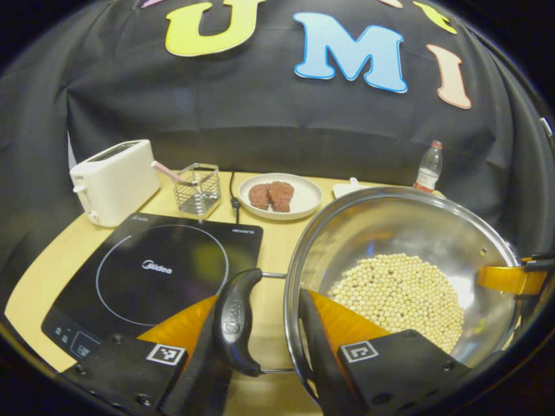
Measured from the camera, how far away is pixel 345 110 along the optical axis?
0.530 metres

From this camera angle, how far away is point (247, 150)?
62.3cm

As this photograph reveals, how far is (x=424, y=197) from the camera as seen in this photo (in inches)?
8.42

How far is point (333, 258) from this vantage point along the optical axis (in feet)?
0.662

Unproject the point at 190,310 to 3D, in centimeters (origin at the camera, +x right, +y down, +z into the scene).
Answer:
(-5.2, 7.2, 10.3)

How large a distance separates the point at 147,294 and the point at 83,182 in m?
0.334

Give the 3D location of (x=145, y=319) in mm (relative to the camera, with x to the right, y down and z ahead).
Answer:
(-155, 156, 177)

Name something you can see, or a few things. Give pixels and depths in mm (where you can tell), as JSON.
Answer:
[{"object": "black side handle", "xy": [236, 322], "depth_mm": 94}, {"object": "black induction cooktop", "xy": [155, 268], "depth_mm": 253}, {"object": "white toaster", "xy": [114, 179], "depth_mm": 357}, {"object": "wire basket", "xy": [197, 189]}, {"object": "steel pot", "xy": [395, 228], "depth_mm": 227}]

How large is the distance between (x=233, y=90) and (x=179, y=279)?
1.880 feet

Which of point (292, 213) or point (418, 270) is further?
point (292, 213)

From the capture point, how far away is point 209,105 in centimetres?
53.5

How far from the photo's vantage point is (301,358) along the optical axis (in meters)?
0.081

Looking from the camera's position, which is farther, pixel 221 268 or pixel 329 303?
pixel 221 268

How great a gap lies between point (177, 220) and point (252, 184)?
0.864 feet

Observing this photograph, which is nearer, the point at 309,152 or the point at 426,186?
the point at 426,186

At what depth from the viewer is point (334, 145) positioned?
1.954 feet

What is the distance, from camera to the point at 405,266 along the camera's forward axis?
0.211 meters

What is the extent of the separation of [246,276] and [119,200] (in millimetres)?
437
